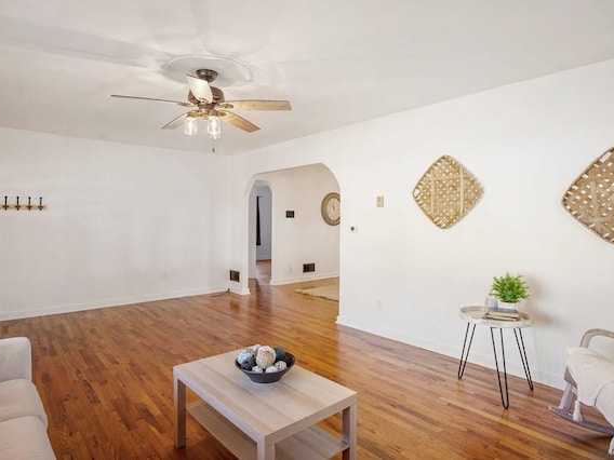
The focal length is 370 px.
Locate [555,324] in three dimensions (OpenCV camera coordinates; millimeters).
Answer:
(1983, 756, 2929)

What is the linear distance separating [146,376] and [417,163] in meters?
3.26

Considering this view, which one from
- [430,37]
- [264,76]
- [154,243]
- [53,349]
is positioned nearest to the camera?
[430,37]

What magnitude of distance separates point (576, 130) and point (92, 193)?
588 centimetres

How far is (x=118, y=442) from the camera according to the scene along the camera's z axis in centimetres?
220

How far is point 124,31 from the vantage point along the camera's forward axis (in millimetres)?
2323

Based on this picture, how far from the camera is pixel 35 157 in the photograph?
16.6 feet

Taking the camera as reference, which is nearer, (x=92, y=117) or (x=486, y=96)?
(x=486, y=96)

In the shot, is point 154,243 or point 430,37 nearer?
point 430,37

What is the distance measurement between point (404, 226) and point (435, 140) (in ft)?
3.08

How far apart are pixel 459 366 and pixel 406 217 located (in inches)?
61.7

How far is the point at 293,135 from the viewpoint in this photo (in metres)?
5.12

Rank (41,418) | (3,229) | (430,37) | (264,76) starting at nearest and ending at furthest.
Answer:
(41,418)
(430,37)
(264,76)
(3,229)

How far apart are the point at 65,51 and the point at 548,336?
13.8ft

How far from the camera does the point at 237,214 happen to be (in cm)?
677

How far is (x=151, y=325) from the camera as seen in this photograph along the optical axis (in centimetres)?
461

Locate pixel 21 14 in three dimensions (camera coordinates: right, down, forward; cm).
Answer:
(-165, -124, 215)

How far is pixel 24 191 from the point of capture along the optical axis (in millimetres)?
4984

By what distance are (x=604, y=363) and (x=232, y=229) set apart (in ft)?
18.9

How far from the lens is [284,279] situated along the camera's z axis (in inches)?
303

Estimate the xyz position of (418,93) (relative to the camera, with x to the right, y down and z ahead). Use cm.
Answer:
(104, -126, 340)

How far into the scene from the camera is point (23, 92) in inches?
136

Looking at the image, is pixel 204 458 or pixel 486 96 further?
pixel 486 96
